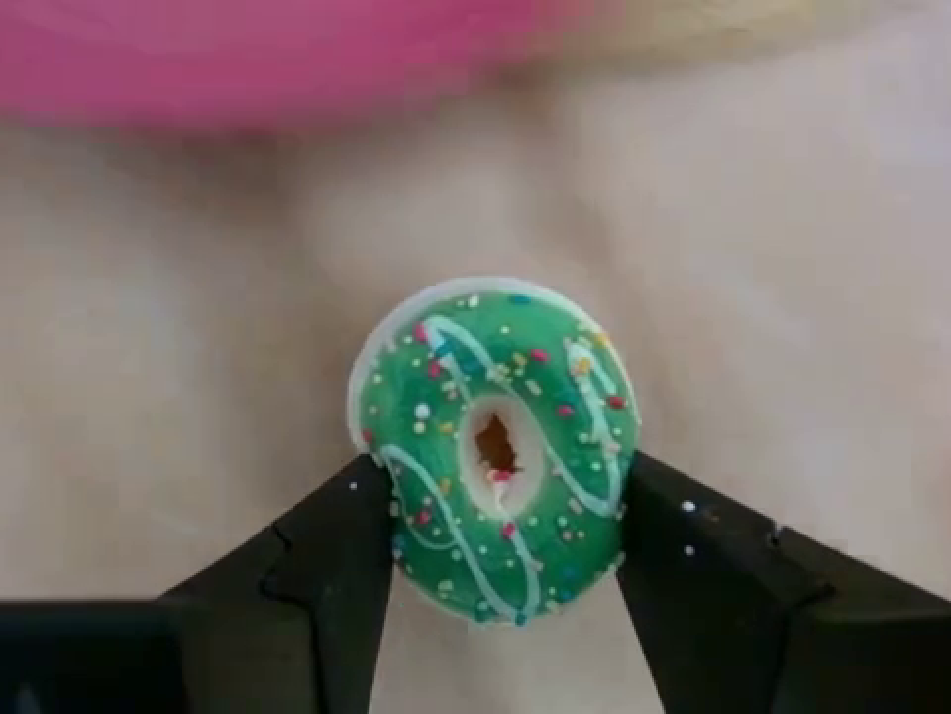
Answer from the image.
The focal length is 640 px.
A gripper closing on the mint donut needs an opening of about 0.04 m.
